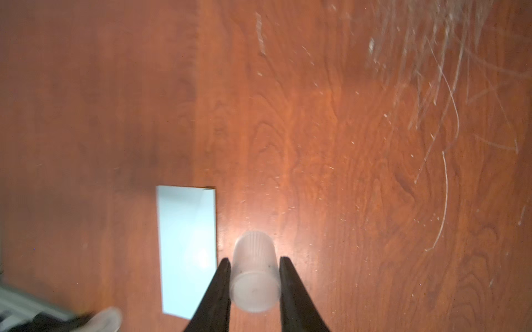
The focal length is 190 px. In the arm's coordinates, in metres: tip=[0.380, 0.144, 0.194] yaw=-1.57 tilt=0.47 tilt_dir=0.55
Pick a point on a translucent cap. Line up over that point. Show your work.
Translucent cap: at (255, 283)
Going straight down, the gripper lands at: (252, 268)
Gap right in the picture: about 0.005 m
Gap up in the picture: about 0.002 m
Picture right, in the arm's axes = (cos(yaw), sin(yaw)) = (cos(-1.57), sin(-1.57)) = (0.001, -1.000)
Picture up, in the arm's axes = (-sin(yaw), cos(yaw)) = (1.000, 0.001)
Move = gap right * picture right + gap up * picture up = 0.005 * (0.001, -1.000) + 0.002 * (1.000, 0.001) = (0.002, -0.005) m
New position = tip + move = (0.380, 0.144) + (0.002, -0.005) = (0.382, 0.139) m
Distance to move = sqrt(0.002^2 + (-0.005)^2) = 0.005 m
Lined up to begin with (within 0.02 m)? 0.005 < 0.02, so yes
